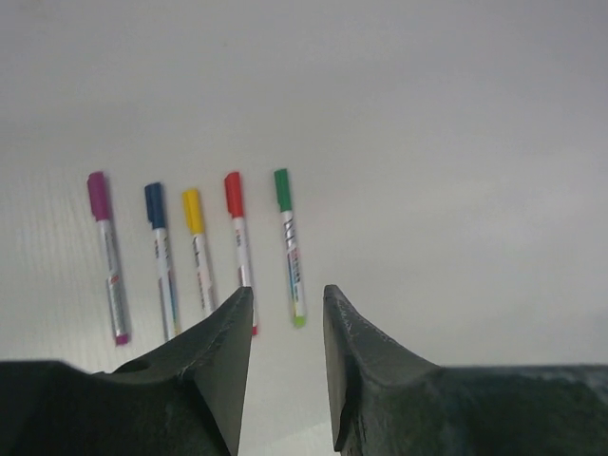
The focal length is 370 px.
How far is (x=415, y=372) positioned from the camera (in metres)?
0.07

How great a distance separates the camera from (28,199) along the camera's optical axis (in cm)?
29.5

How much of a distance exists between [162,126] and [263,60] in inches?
4.79

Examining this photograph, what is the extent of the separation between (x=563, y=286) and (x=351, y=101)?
29.8 centimetres

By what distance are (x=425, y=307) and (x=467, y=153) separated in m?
0.17

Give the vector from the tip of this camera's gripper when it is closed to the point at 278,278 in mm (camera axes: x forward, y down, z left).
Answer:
(177, 17, 18)

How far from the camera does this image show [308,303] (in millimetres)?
326

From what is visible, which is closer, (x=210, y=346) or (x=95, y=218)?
(x=210, y=346)

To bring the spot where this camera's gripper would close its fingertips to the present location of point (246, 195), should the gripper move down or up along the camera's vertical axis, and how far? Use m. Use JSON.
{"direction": "up", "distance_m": 0.057}

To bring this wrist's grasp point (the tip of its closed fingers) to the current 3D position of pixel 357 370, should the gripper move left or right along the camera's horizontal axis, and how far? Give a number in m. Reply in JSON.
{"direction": "right", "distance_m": 0.017}

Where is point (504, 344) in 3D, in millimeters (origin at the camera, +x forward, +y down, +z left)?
(359, 111, -192)

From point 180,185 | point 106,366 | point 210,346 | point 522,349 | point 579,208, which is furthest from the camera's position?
point 579,208

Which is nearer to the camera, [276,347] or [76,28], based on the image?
[276,347]

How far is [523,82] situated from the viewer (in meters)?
0.44

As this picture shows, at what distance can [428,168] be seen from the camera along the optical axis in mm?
383

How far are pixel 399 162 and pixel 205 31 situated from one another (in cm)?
23.3

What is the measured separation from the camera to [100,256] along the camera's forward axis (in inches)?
11.71

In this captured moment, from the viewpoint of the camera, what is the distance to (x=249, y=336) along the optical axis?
133mm

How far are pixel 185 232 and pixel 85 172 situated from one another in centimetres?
9.8

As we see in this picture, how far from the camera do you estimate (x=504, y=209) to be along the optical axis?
39.3 cm

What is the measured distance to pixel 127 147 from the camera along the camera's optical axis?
12.65 inches

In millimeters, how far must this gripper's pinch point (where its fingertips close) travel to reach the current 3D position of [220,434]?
67

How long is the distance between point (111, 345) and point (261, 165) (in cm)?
19.5

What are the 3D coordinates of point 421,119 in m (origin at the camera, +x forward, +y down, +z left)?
(0.394, -0.120, -0.120)

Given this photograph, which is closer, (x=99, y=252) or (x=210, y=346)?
(x=210, y=346)

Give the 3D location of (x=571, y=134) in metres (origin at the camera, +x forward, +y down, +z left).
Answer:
(0.435, -0.115, -0.313)

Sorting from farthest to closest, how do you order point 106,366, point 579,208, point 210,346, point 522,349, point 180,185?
point 579,208 → point 522,349 → point 180,185 → point 106,366 → point 210,346
